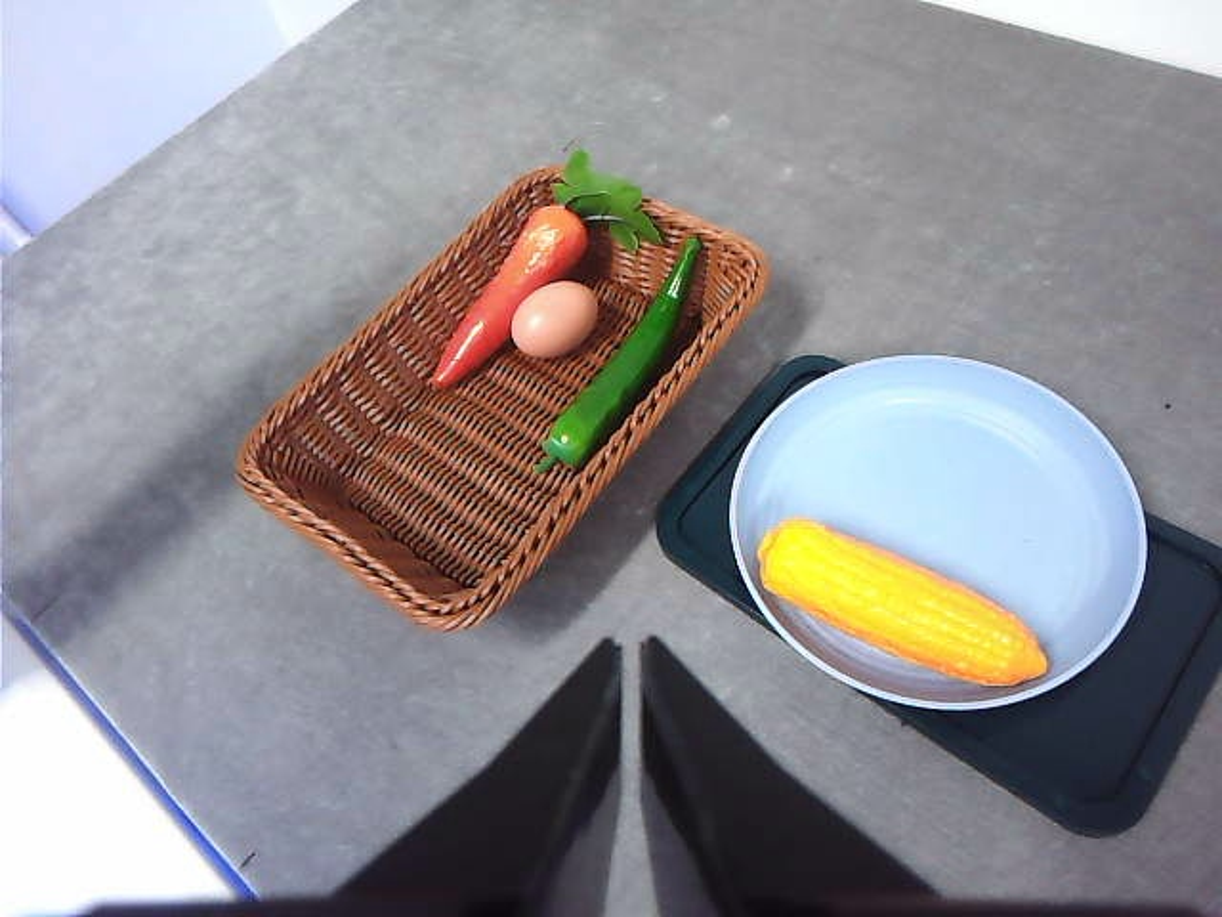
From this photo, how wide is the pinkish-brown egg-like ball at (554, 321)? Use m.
about 0.052 m
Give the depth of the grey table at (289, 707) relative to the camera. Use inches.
about 18.5 in
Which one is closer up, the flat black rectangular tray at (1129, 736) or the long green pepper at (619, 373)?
the flat black rectangular tray
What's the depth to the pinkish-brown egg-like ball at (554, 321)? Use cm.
about 52.7 cm
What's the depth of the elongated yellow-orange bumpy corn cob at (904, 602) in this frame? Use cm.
about 40.0 cm
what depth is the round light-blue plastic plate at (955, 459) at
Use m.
about 0.476 m
